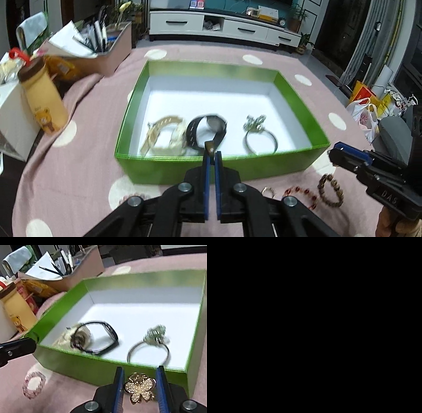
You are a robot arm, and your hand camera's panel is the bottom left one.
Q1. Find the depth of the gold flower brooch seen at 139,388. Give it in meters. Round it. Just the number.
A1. 0.12

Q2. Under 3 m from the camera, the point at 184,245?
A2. Yes.

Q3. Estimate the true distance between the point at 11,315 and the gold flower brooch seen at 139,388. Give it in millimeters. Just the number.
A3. 445

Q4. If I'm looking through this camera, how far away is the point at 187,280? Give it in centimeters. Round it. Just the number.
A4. 27

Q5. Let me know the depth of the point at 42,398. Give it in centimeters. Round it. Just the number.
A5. 27

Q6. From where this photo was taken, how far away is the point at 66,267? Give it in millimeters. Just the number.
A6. 557

